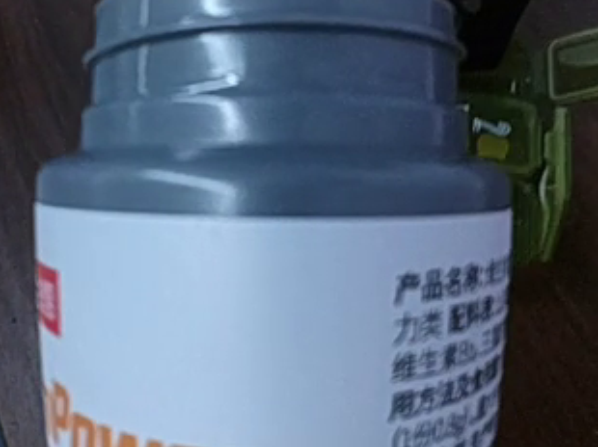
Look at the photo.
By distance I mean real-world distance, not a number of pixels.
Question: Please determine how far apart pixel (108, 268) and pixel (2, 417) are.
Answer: roughly 0.175m

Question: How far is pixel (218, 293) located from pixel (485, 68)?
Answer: roughly 0.182m

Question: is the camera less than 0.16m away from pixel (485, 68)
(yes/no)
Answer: no

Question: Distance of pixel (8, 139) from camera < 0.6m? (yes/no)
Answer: yes

